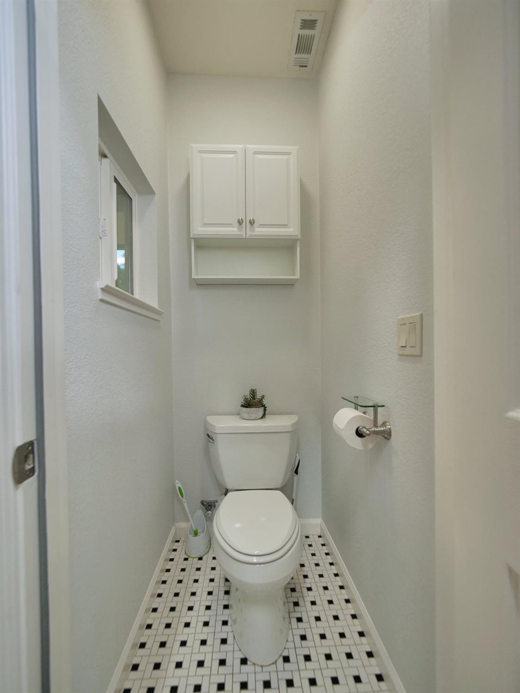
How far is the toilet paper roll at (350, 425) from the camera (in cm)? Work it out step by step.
Opposite edges: (332, 425), (373, 425)
True size across the line of sight ≈ 13.8 cm
Size in the image = 373 − 332 = 41 px
Focal length ≈ 280 px
Depth = focal length × true size / size in the image = 280 × 13.8 / 41 = 94.2 cm
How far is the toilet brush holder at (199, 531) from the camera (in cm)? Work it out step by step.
Opposite edges: (199, 509), (197, 558)
True size across the line of sight ≈ 27.8 cm
Size in the image = √((199 − 197)² + (558 − 509)²) = 49 px
Depth = focal length × true size / size in the image = 280 × 27.8 / 49 = 158.9 cm
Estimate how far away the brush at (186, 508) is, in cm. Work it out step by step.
Opposite edges: (176, 480), (195, 535)
True size across the line of sight ≈ 33.5 cm
Size in the image = √((195 − 176)² + (535 − 480)²) = 58 px
Depth = focal length × true size / size in the image = 280 × 33.5 / 58 = 161.7 cm
